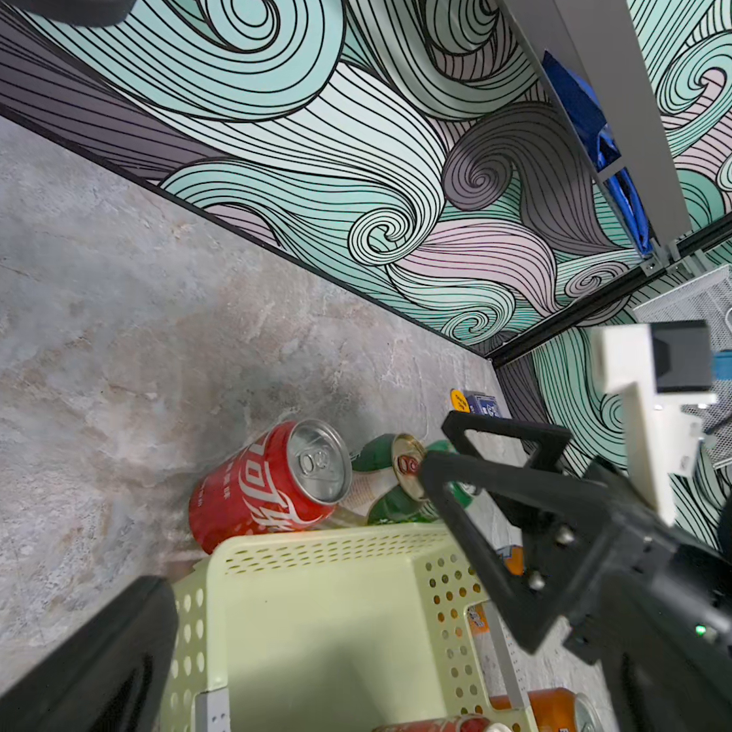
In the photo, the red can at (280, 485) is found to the left of the gripper.
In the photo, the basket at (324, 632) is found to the left of the gripper.
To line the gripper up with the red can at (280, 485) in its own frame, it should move 2.4 inches left and 4.0 inches down.
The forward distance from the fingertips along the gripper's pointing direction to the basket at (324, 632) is 6.2 inches.
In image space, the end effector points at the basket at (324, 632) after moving down.
